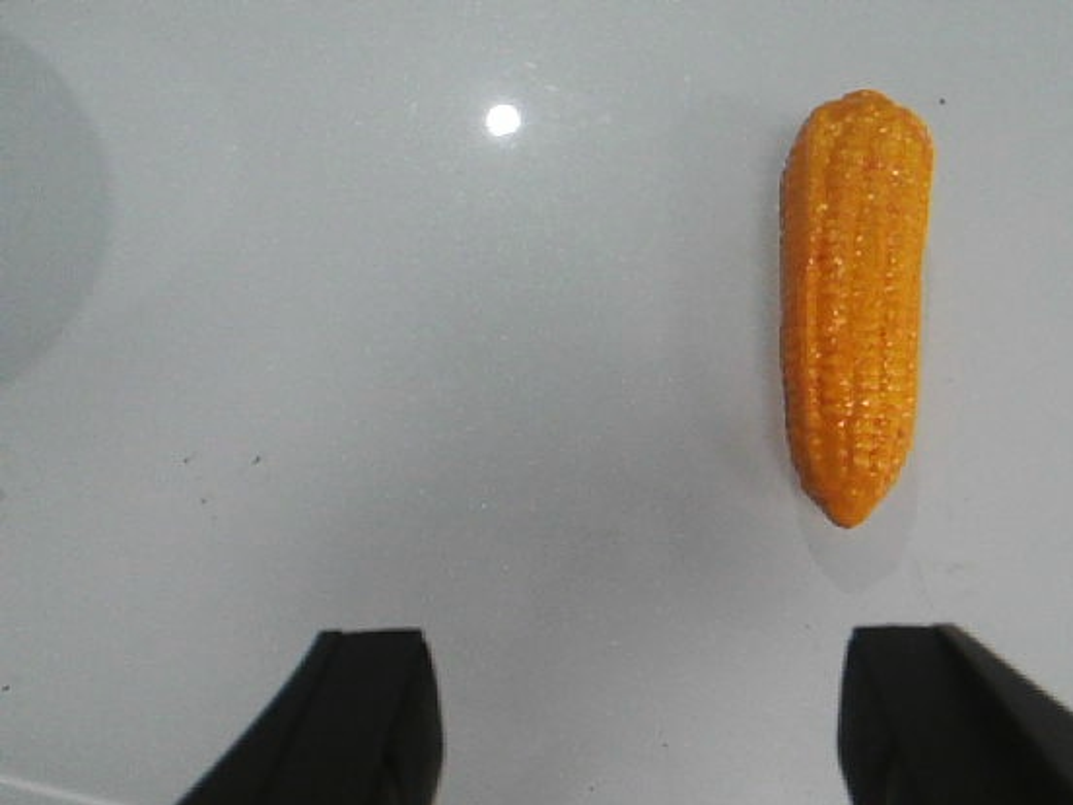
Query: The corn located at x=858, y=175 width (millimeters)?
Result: Maybe 40 millimeters.
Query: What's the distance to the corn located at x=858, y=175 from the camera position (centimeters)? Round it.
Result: Roughly 29 centimeters.
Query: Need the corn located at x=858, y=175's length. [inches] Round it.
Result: Roughly 5 inches.
